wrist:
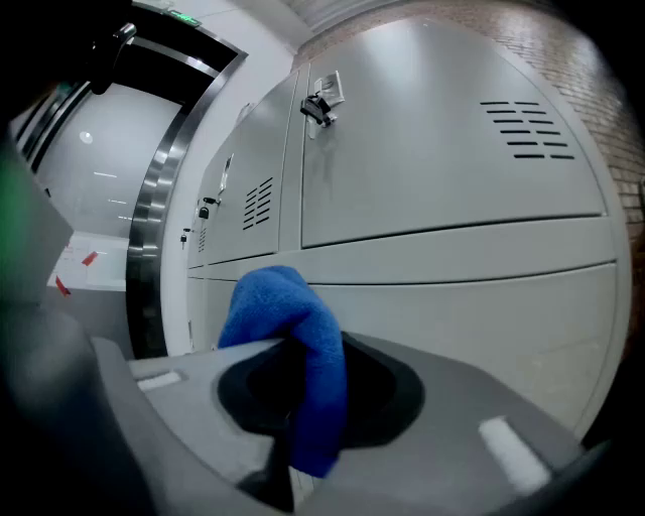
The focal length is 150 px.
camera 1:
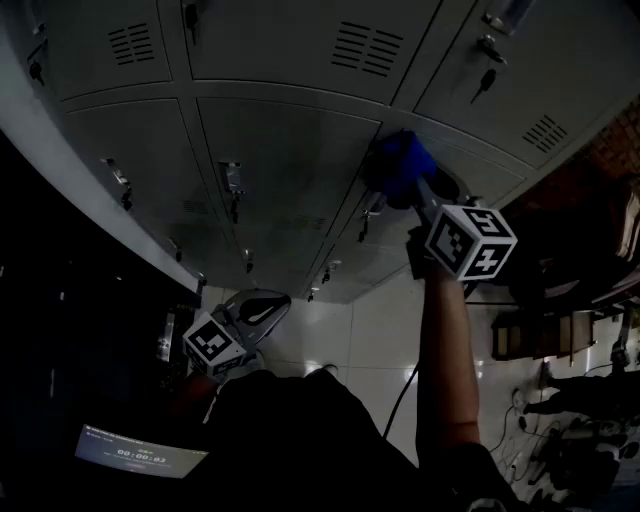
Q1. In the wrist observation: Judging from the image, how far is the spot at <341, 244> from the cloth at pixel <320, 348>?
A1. approx. 7.3 cm

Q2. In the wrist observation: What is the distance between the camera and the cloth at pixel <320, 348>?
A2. approx. 7.9 cm

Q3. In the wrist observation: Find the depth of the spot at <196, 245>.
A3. approx. 39.7 cm

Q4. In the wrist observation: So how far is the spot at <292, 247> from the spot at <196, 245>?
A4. approx. 44.9 cm

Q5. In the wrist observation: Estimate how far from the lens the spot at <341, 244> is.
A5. approx. 11.5 cm

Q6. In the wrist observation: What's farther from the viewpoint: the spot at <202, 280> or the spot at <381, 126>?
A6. the spot at <202, 280>

